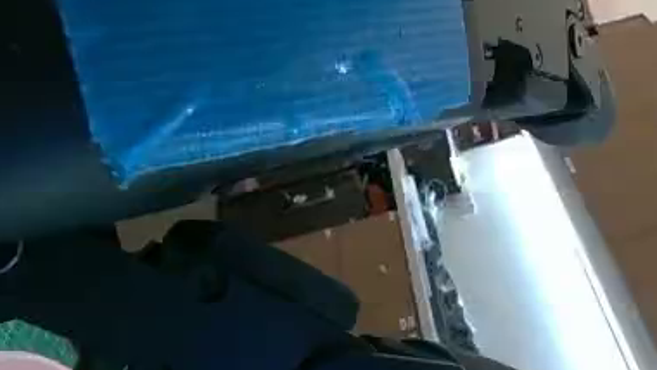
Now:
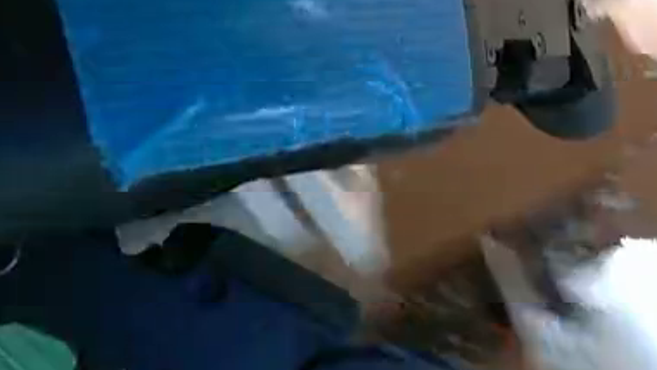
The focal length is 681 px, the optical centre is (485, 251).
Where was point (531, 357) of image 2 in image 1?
[405, 230]
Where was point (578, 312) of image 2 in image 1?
[459, 194]
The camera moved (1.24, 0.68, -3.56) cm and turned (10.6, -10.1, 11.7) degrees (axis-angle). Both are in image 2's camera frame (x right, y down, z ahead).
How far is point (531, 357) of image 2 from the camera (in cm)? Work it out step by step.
Match in image 1: (405, 230)
Lens distortion: small
Corrected for the turn = (405, 230) rotated by (-10.6, 10.1, -11.7) degrees = (535, 361)
Disparity in x = 535 − 531 = 4 px, too small to triangulate
Depth ≈ 280.8 cm
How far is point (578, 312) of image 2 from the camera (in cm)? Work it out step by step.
Match in image 1: (459, 194)
Lens distortion: small
Corrected for the turn = (459, 194) rotated by (-10.6, 10.1, -11.7) degrees = (581, 314)
Disparity in x = 581 − 578 = 3 px, too small to triangulate
Depth ≈ 320.2 cm
